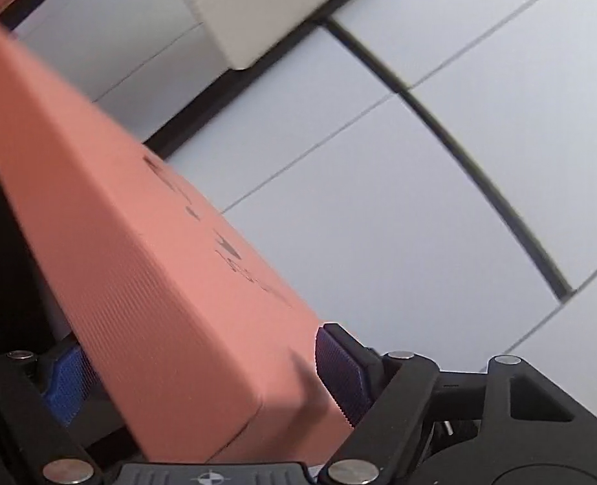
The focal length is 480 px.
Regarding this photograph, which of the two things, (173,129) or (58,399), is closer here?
(58,399)

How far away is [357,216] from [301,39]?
0.293m

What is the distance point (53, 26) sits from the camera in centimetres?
91.9

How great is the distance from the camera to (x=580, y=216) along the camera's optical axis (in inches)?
22.47

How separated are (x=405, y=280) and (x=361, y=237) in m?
0.078

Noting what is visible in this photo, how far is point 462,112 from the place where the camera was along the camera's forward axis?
0.639m

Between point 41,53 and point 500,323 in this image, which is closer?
point 500,323

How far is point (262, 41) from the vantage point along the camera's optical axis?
65.0 centimetres

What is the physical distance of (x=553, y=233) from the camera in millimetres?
572

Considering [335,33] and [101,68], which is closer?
[335,33]

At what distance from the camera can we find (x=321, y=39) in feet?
2.346

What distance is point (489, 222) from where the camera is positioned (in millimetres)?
589

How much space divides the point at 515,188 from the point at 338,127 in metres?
0.259

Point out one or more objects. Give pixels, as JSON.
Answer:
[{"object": "long salmon-pink box", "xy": [117, 247]}]

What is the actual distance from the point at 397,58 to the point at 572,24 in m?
0.318

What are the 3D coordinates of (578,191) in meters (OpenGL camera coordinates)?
(0.387, 0.062, -0.579)

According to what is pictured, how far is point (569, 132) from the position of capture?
601mm

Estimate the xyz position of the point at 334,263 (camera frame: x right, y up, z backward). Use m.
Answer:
(0.046, -0.026, -0.610)
